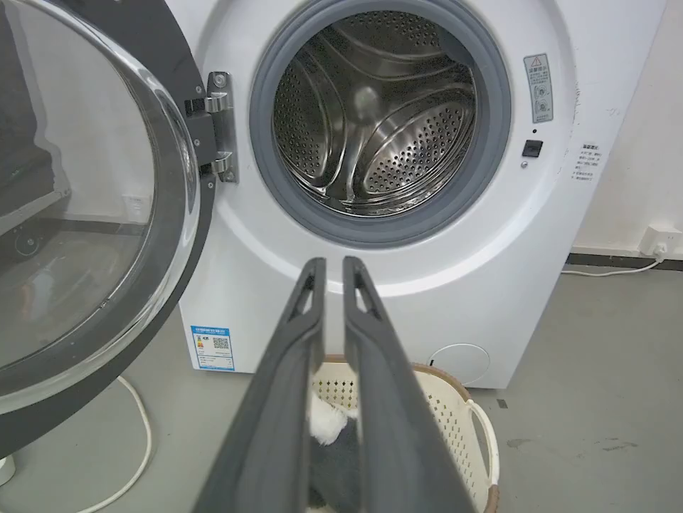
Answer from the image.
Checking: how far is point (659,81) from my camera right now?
84.3 centimeters
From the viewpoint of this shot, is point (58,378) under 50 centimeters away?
yes
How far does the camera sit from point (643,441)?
61.4 centimeters
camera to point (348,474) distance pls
44.3 centimeters
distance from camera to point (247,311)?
57.8 centimeters
